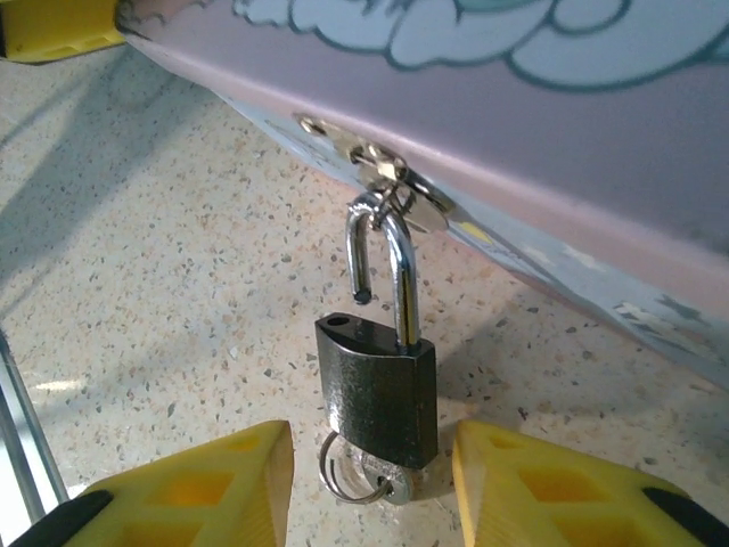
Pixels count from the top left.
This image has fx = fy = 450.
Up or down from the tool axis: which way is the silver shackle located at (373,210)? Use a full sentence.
In the end effector's frame, pointing straight at the silver shackle located at (373,210) requires the gripper to move up.
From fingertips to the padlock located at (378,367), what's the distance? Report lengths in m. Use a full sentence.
Distance from the claw tips to the padlock located at (378,367) is estimated at 0.016 metres.
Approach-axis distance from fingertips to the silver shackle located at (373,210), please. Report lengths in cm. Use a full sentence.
Along the tool axis, the silver shackle located at (373,210) sits beyond the tool tip by 1.5 centimetres.
